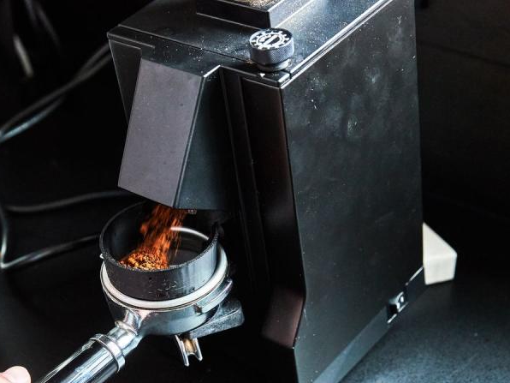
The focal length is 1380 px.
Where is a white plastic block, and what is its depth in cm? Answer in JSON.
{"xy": [437, 258], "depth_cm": 111.8}
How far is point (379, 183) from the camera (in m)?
0.998
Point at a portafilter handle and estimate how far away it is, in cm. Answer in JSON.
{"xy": [93, 362], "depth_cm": 93.4}
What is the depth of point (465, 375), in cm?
104.4
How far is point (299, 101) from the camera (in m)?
0.895
